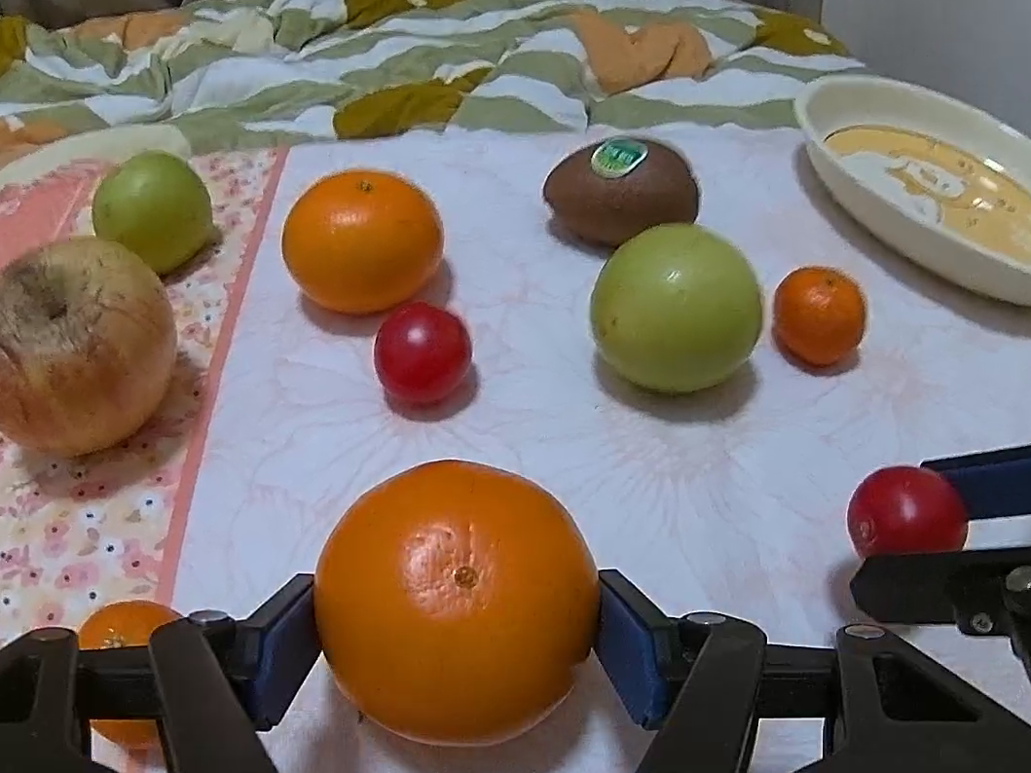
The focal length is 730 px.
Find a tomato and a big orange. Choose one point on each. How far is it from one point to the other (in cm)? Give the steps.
Tomato: at (904, 512), depth ≈ 14.8 cm
Big orange: at (457, 603), depth ≈ 12.0 cm
Offset across the image ≈ 10.7 cm
Depth offset = 14.8 - 12.0 = 2.8 cm
Straight-line distance = √(offset across the image² + depth offset²) = √(10.7² + 2.8²) = 11.1 cm
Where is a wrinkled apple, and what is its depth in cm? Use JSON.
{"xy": [70, 345], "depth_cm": 18.7}
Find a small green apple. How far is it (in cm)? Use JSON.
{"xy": [155, 210], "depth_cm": 26.7}
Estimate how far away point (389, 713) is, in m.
0.124
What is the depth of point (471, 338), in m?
0.253
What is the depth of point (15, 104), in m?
0.784
